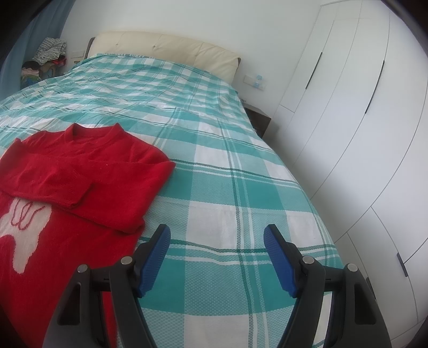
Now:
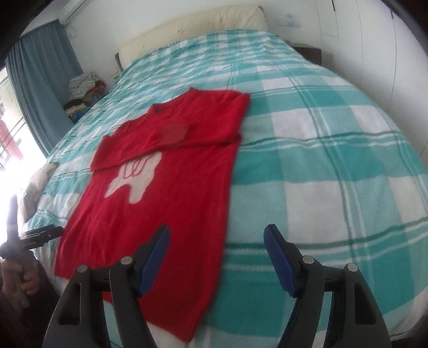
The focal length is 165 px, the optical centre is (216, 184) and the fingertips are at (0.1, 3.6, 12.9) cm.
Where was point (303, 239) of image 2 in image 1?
out of view
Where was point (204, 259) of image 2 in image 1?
out of view
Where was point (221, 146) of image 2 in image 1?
[118, 234]
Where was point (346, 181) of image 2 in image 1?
[258, 313]
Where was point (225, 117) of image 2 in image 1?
[135, 188]
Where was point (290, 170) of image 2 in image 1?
[194, 297]
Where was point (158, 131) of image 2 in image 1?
[58, 172]
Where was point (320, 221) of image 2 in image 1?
out of view
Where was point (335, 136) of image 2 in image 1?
[259, 250]
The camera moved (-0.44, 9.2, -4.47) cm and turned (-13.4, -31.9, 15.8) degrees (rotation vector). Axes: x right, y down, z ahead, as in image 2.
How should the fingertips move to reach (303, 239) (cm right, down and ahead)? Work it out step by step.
In image 1: out of view, so can't triangulate
Depth ≈ 14.1 cm
Right of the camera ≈ 8.7 cm
Down from the camera ≈ 5.6 cm
From the fingertips = (right, down, depth) - fingertips = (8.7, 5.6, 14.1) - (0.1, 3.6, 12.9) = (8.6, 2.0, 1.2) cm
Between the fingers? no
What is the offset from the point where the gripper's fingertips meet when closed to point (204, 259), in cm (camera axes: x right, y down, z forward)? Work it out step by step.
In image 1: out of view, so can't triangulate
Depth ≈ 15.2 cm
Right of the camera ≈ -1.1 cm
Down from the camera ≈ 7.5 cm
From the fingertips = (right, down, depth) - fingertips = (-1.1, 7.5, 15.2) - (0.1, 3.6, 12.9) = (-1.2, 3.9, 2.3) cm
Between the fingers? no
